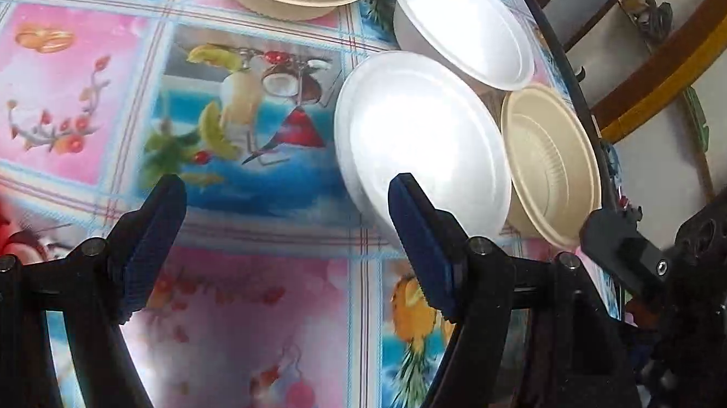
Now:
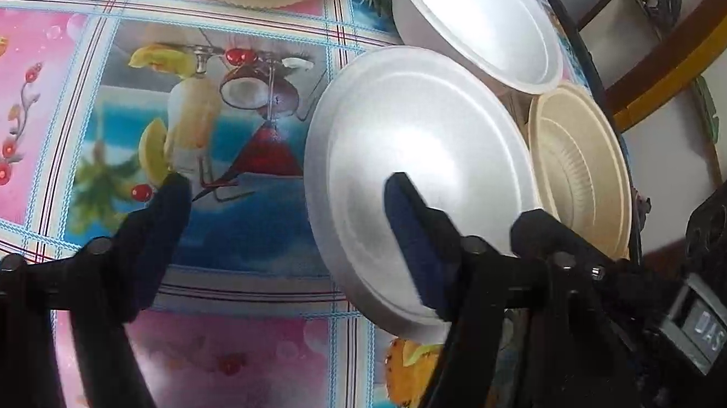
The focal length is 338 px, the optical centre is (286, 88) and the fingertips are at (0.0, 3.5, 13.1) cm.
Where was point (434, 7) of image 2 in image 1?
[427, 23]
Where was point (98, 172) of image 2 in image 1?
[166, 142]
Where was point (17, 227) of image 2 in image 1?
[90, 187]
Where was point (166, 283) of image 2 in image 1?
[220, 228]
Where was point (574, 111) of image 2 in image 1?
[547, 109]
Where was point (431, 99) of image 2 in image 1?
[423, 94]
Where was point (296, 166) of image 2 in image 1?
[320, 140]
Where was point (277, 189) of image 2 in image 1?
[307, 157]
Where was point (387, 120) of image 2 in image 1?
[389, 108]
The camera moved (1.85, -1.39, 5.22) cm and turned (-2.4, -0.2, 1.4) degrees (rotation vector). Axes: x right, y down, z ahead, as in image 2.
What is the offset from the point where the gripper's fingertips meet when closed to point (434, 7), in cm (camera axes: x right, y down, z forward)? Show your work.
Match in image 1: (427, 23)
Lens distortion: too large to triangulate
Depth by eye ≈ 24.5 cm
Right of the camera ≈ 11.8 cm
Down from the camera ≈ -6.5 cm
Offset = (right, down, depth) − fingertips = (11.8, -6.5, 24.5) − (0.0, 3.5, 13.1) = (11.8, -10.0, 11.4) cm
Between the fingers? no
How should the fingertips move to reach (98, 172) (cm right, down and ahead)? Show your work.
Match in image 1: (166, 142)
Lens distortion: too large to triangulate
Depth by eye ≈ 13.7 cm
Right of the camera ≈ -8.7 cm
Down from the camera ≈ 3.9 cm
Offset = (right, down, depth) − fingertips = (-8.7, 3.9, 13.7) − (0.0, 3.5, 13.1) = (-8.7, 0.4, 0.6) cm
Between the fingers? no
